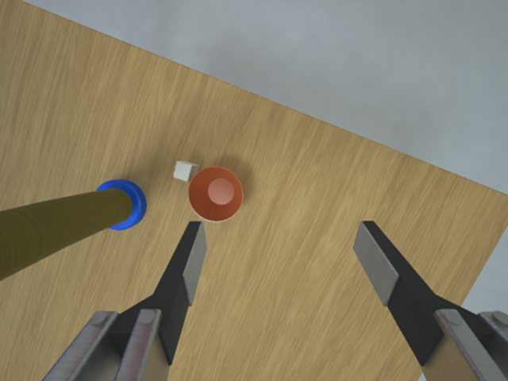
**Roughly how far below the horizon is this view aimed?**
82 deg.

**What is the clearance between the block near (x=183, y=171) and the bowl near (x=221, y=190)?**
0.006 metres.

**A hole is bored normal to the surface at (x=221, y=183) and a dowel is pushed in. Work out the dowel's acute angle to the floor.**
90 deg.

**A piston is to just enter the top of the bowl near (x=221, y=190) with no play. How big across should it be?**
0.086 metres.

